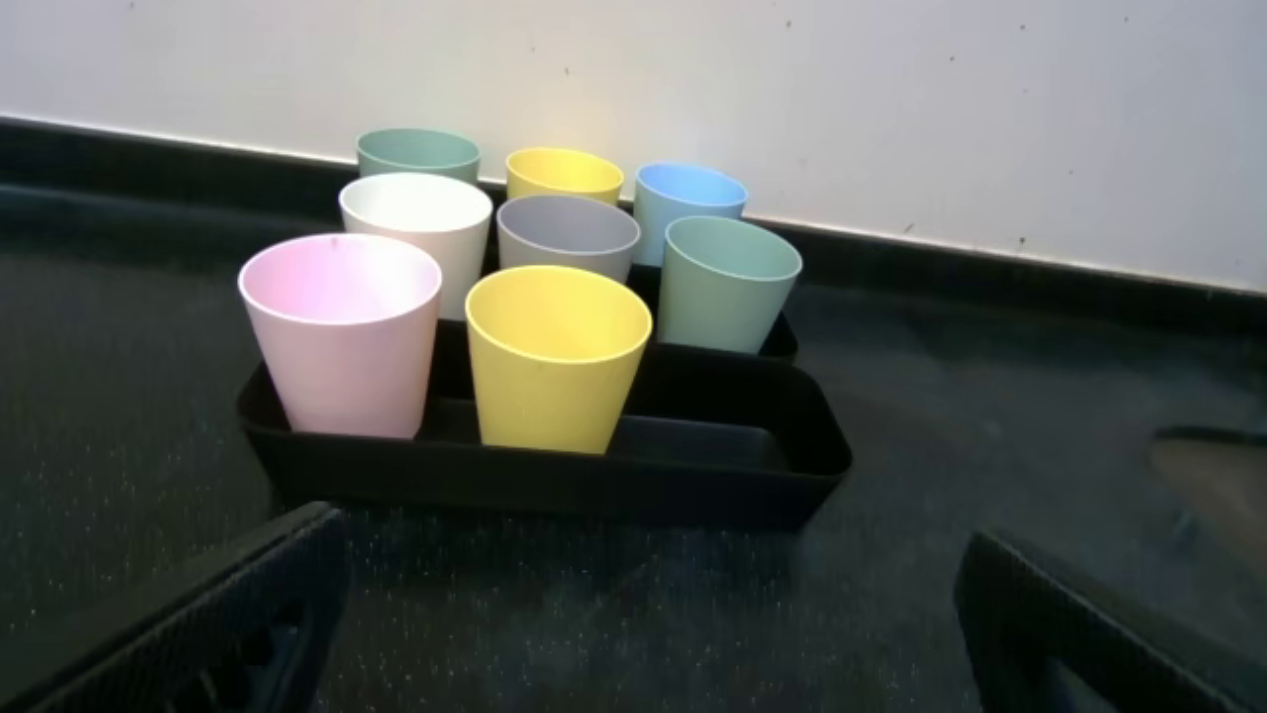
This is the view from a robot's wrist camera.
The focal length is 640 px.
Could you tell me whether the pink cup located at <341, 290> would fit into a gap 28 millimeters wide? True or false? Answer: false
